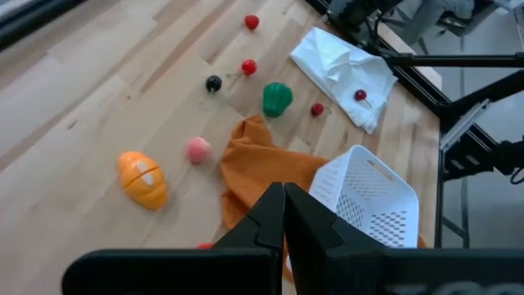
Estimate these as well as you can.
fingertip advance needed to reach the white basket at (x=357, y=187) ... 30.4 centimeters
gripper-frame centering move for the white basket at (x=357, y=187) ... Right 14.7 centimeters / down 15.7 centimeters
